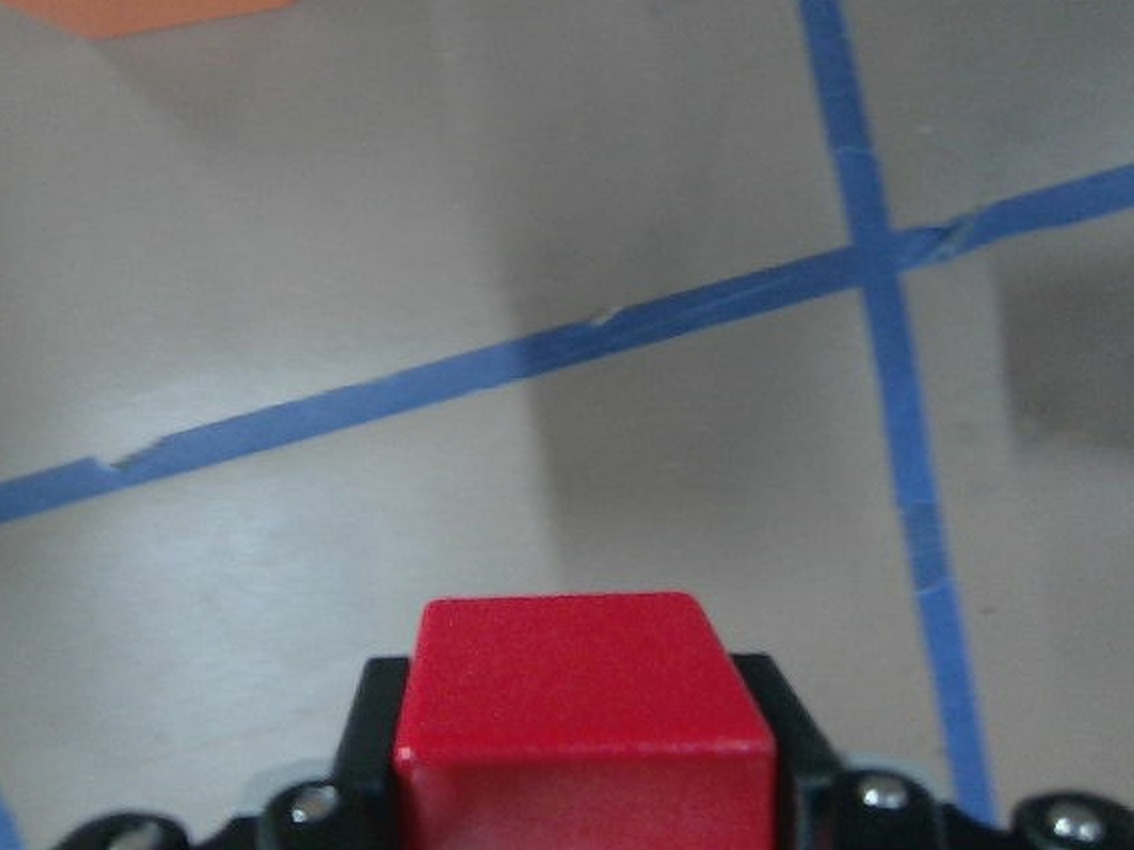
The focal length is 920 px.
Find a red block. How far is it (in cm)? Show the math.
Pixel: (571, 721)
Opposite edges: (401, 722), (765, 722)
Span in the image = 765 − 401 = 364 px
Actual span ≈ 4.8 cm
Distance = focal length × actual span ÷ span in the image = 920 × 4.8 ÷ 364 = 12.1 cm
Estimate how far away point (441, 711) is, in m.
0.125
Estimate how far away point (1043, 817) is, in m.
0.102
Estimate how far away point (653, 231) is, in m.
0.217
